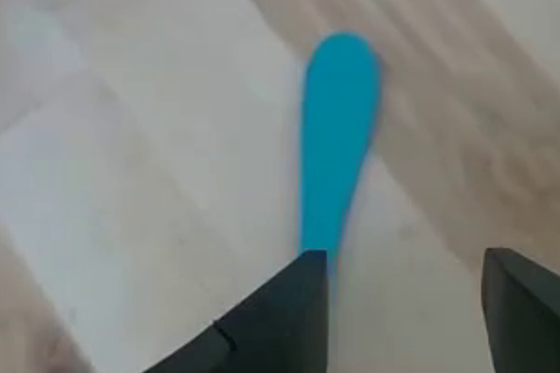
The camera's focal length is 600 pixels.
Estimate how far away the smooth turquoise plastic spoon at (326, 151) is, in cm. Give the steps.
Actual span ~ 1.7 cm
Edge pixels: (299, 148), (367, 157)
Span in pixels = sqrt((367 - 299)**2 + (157 - 148)**2) = 69 px
Depth = focal length * actual span / span in pixels = 600 * 1.7 / 69 = 14.8 cm
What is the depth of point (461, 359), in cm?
14.1
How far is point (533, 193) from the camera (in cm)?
14.7
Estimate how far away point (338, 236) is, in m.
0.147
